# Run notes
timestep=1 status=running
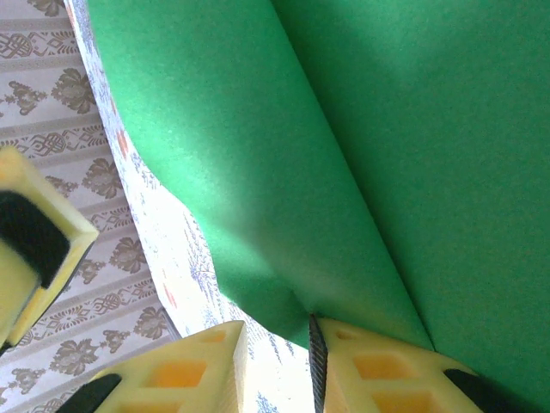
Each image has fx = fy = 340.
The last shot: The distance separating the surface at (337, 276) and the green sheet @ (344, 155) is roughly 1.0 in.
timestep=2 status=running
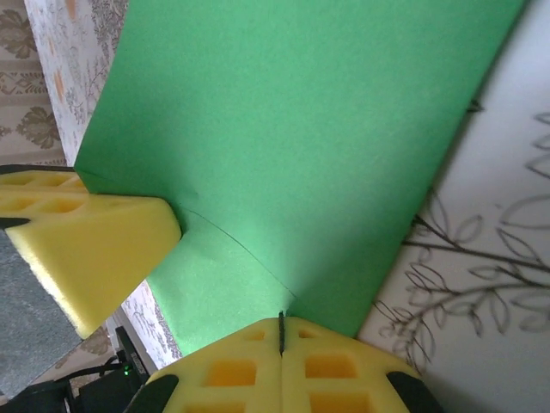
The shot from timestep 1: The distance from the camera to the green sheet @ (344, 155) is 2.9 in.
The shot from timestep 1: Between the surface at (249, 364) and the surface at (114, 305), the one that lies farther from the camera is the surface at (114, 305).
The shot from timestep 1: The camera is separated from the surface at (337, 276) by 2.9 in.
